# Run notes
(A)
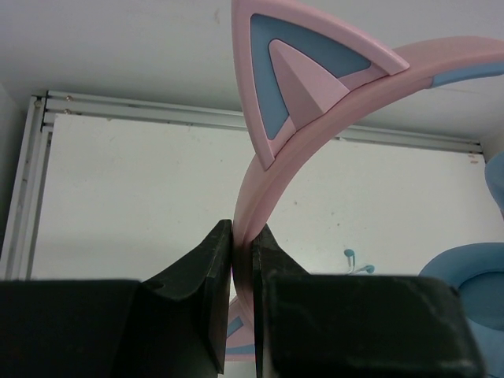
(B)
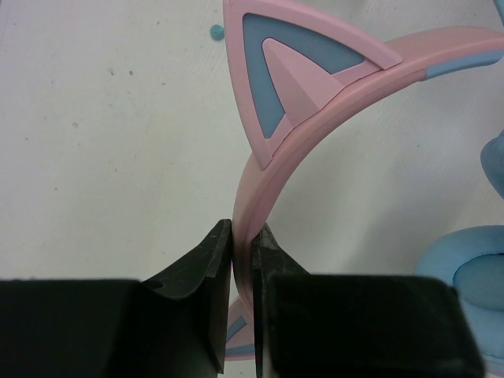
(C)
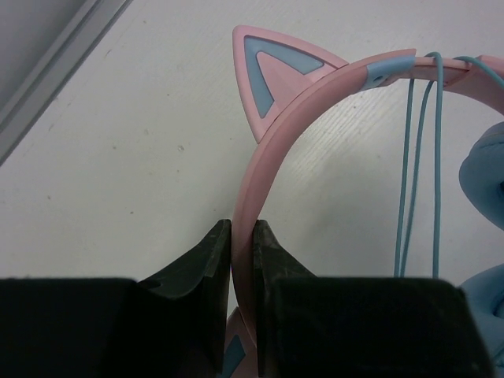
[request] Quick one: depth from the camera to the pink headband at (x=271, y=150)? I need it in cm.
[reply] 12.6 centimeters
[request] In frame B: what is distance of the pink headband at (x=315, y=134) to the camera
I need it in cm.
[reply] 10.2 centimeters
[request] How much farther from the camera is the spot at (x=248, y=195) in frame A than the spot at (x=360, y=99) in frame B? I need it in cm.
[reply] 2.3 centimeters
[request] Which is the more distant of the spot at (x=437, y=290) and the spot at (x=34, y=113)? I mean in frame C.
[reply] the spot at (x=34, y=113)
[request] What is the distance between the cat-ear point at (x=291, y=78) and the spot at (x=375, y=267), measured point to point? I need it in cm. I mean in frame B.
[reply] 34.3 centimeters
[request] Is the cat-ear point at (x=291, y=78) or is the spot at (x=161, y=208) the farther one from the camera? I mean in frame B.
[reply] the spot at (x=161, y=208)
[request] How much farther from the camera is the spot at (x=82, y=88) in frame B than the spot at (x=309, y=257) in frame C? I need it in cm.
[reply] 5.5 centimeters
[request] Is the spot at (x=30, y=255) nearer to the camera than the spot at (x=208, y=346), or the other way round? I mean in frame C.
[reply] the spot at (x=208, y=346)
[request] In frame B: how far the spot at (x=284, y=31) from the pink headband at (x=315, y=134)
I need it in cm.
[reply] 3.3 centimeters
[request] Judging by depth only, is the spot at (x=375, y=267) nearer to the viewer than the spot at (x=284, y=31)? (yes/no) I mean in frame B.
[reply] no
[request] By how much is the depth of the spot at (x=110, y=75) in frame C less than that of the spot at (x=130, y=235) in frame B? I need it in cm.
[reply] 5.9 centimeters
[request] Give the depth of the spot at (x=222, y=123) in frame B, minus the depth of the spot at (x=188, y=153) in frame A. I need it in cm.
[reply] -23.4 centimeters
